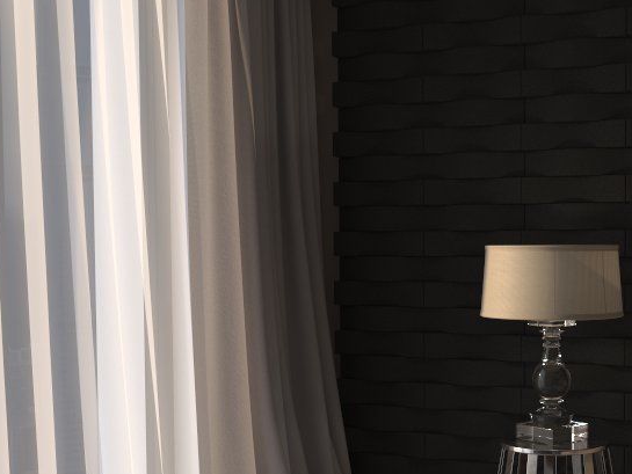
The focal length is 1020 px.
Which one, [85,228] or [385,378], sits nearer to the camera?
[85,228]

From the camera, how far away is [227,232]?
11.4 feet

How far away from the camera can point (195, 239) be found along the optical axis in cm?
336

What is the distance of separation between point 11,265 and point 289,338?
156 centimetres

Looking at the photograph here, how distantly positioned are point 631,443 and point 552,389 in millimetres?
639

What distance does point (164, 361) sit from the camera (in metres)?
3.25

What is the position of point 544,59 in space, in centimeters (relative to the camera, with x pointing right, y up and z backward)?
(85, 66, -375)

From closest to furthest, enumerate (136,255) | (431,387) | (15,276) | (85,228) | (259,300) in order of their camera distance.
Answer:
(15,276), (85,228), (136,255), (259,300), (431,387)

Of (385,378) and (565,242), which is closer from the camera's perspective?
(565,242)

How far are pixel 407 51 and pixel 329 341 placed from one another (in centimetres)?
118

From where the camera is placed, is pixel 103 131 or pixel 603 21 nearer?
pixel 103 131

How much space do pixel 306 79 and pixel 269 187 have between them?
0.59 meters

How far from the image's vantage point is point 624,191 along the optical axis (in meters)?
3.57

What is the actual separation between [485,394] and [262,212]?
1.09m

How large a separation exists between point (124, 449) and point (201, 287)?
0.63m

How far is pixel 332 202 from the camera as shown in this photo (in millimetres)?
4270

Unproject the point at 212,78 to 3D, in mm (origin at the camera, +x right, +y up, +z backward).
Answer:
(-328, 518, -3485)

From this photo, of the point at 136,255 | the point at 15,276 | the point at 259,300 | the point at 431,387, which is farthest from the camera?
the point at 431,387

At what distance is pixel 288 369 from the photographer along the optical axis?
382 cm

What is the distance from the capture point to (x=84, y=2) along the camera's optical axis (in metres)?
2.85

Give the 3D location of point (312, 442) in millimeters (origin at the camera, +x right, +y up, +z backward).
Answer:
(-14, -778, -3888)

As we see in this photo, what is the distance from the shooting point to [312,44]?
4231 millimetres

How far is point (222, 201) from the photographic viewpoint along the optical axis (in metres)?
3.48
